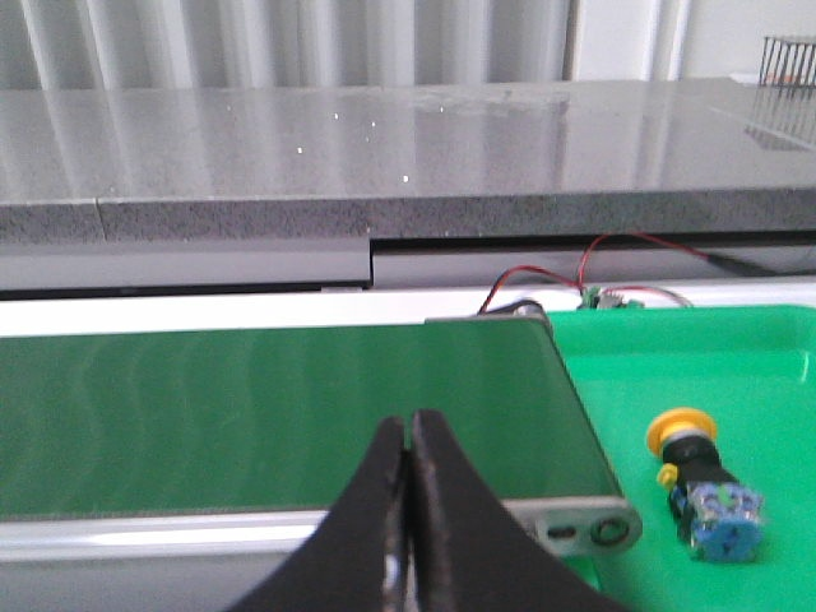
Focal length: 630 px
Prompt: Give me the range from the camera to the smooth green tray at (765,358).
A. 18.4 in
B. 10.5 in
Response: A

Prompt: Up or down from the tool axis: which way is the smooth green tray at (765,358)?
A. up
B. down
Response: B

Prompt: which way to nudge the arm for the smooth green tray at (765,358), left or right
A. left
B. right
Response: B

